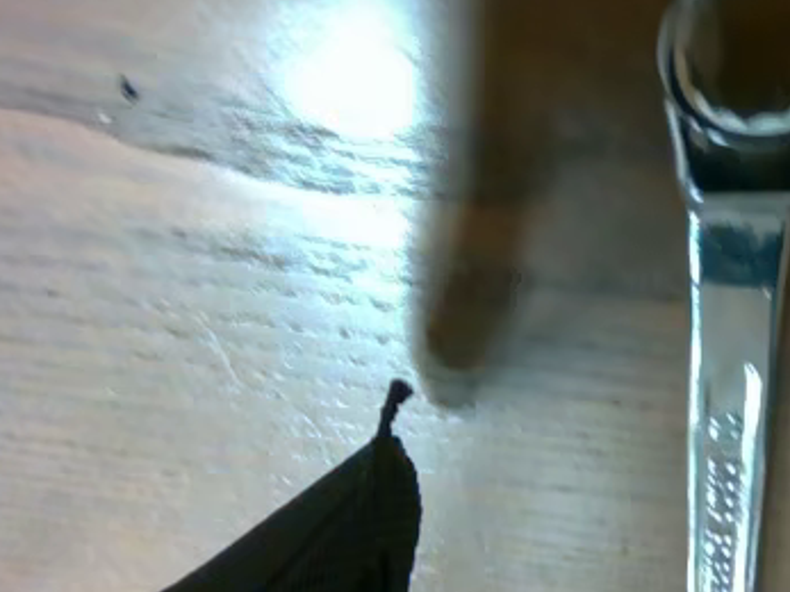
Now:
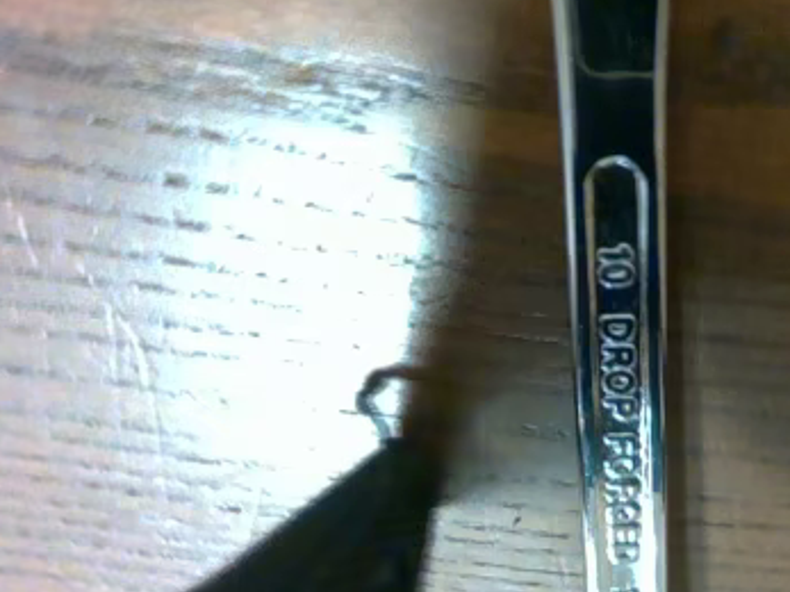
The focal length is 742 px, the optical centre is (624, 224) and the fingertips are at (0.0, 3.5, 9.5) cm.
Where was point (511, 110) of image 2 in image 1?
[634, 299]
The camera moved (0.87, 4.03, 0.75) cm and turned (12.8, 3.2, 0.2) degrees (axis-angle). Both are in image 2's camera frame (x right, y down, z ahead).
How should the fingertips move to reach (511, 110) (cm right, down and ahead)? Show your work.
Same point in image 1: (634, 299)
Lens distortion: small
Without the rotation = (634, 299) rotated by (-12.8, -3.2, -0.2) degrees = (592, 474)
Parallax in y = 474 - 110 = 364 px
Pixels from centre = 474 - 224 = 250 px
Depth = (focal length * move down - pixels from centre * move ahead) / parallax = (742 * 4.03 - 250 * 0.75) / 364 = (2990.26 - 187.5) / 364 = 2802.76 / 364 = 7.7 cm
Right of the camera = (x - centre x) * depth / focal length = (511 - 624) * 7.7 / 742 = -1.2 cm
Down from the camera = (y - centre y) * depth / focal length = (110 - 224) * 7.7 / 742 = -1.2 cm
Offset = (right, down, depth) - fingertips = (-1.2, -1.2, 7.7) - (0.0, 3.5, 9.5) = (-1.2, -4.7, -1.8) cm
Is that point where the fingertips would close? no
